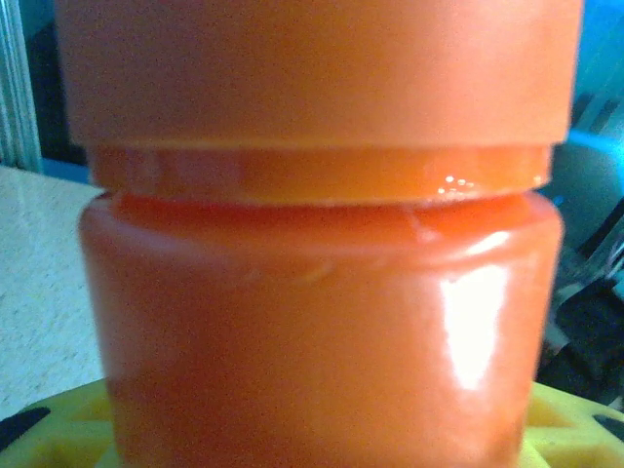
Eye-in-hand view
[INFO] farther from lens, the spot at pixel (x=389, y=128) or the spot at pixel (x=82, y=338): The spot at pixel (x=82, y=338).
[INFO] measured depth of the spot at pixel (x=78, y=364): 13.2 inches.
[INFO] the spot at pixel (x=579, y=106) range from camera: 21.7 inches.
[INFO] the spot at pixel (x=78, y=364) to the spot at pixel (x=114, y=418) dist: 13.4 inches.
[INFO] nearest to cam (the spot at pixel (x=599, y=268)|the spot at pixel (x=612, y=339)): The spot at pixel (x=612, y=339).
